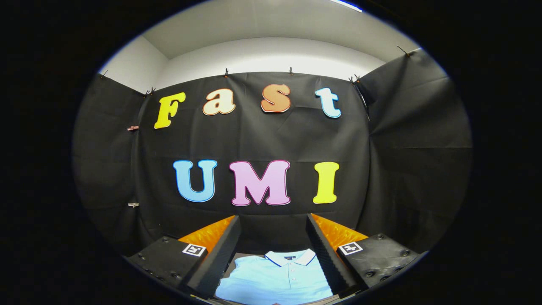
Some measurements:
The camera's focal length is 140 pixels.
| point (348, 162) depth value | 0.842 m |
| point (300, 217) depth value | 0.799 m |
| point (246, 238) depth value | 0.765 m |
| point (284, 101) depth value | 0.882 m |
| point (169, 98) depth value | 0.816 m |
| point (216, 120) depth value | 0.840 m |
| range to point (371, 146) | 0.831 m |
